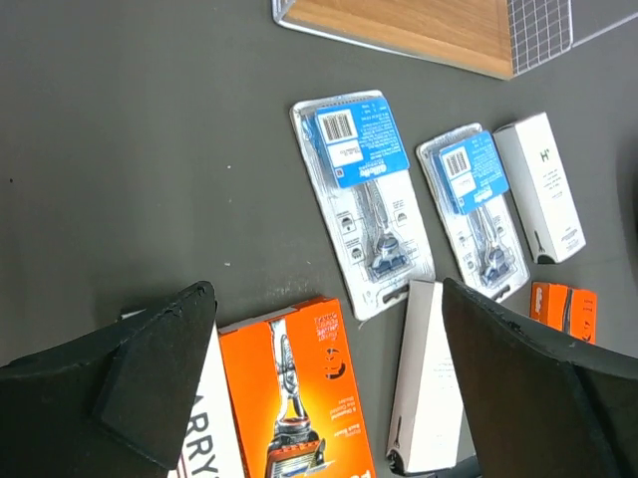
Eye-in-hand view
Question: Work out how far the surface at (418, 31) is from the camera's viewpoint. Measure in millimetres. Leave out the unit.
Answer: 391

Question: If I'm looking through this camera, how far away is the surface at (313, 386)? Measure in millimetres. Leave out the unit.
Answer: 303

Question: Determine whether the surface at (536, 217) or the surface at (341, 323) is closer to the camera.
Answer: surface at (341, 323)

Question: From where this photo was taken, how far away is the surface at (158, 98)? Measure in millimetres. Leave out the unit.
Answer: 282

